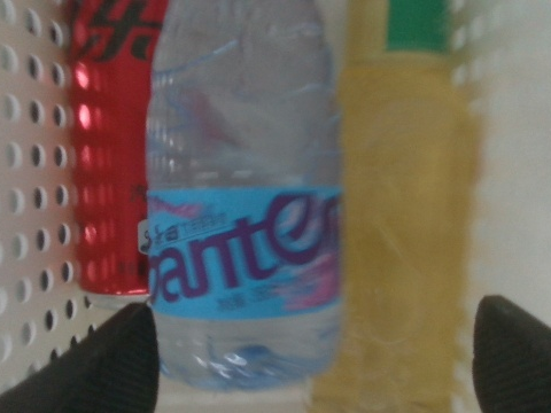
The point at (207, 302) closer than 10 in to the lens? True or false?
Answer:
True.
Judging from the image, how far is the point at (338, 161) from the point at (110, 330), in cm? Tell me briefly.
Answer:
Going straight from the point at (338, 161) to the point at (110, 330) covers 10.0 cm.
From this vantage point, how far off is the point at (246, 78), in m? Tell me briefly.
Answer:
The range from the camera to the point at (246, 78) is 0.162 m.
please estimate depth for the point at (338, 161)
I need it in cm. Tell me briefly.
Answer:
Seen from the camera, the point at (338, 161) lies at a depth of 17.9 cm.
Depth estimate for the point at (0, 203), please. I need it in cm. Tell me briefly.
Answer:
The estimated depth of the point at (0, 203) from the camera is 17.3 cm.
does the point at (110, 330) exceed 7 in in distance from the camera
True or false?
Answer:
False.
